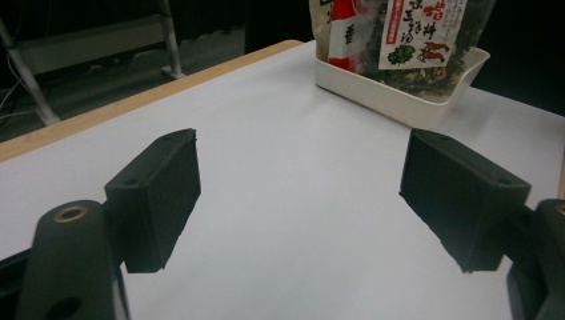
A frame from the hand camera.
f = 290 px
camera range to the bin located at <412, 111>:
41 cm
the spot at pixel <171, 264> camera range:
25 cm
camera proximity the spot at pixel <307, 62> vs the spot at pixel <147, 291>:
the spot at pixel <147, 291>
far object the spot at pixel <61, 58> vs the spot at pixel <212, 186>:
the spot at pixel <61, 58>
